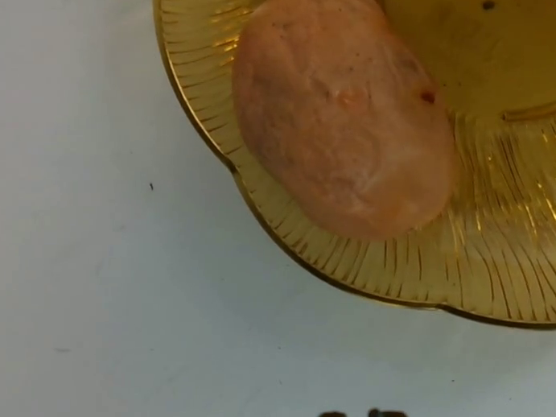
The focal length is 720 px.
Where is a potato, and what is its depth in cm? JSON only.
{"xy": [341, 117], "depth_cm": 22.1}
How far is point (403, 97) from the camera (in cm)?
22.6
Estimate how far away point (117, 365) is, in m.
0.33
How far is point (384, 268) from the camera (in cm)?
26.4
